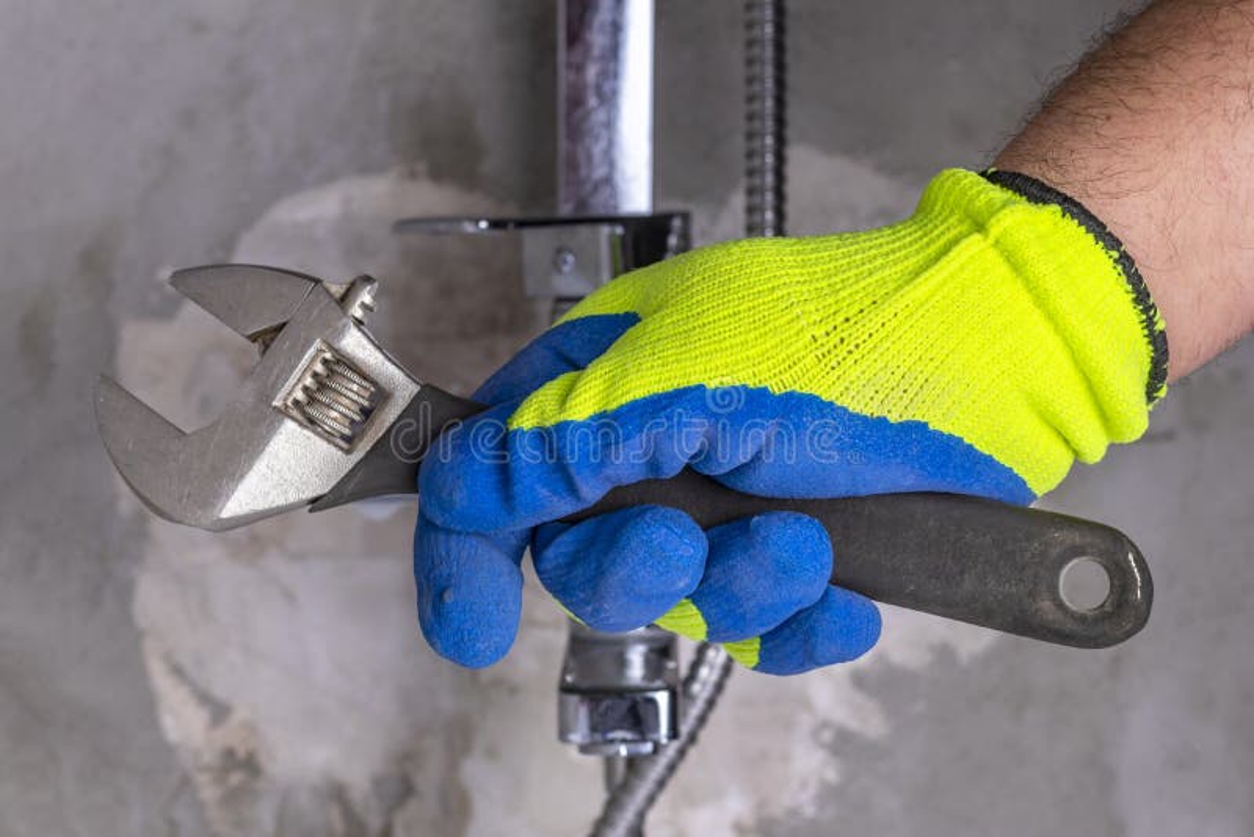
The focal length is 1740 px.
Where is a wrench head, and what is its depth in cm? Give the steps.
Location: (268, 409)
Endpoints: (140, 497), (372, 287)
Apparent size = sqrt((372 - 140)**2 + (497 - 287)**2) = 313 px
Physical size ~ 7.6 cm
Depth = focal length * physical size / apparent size = 1740 * 7.6 / 313 = 42.2 cm
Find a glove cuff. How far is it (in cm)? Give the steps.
Location: (1118, 254)
Endpoints: (1021, 173), (1165, 392)
Apparent size = sqrt((1165 - 1021)**2 + (392 - 173)**2) = 262 px
Physical size ~ 6.2 cm
Depth = focal length * physical size / apparent size = 1740 * 6.2 / 262 = 41.2 cm
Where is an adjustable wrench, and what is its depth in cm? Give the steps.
Location: (394, 422)
Endpoints: (104, 383), (1146, 594)
Apparent size = sqrt((1146 - 104)**2 + (594 - 383)**2) = 1063 px
Physical size ~ 25.8 cm
Depth = focal length * physical size / apparent size = 1740 * 25.8 / 1063 = 42.2 cm
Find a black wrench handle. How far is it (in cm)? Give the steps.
Location: (864, 543)
Endpoints: (375, 449), (1152, 599)
Apparent size = sqrt((1152 - 375)**2 + (599 - 449)**2) = 791 px
Physical size ~ 18.5 cm
Depth = focal length * physical size / apparent size = 1740 * 18.5 / 791 = 40.7 cm
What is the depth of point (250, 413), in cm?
42.3
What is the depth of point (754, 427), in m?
0.41
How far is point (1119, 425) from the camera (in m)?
0.42
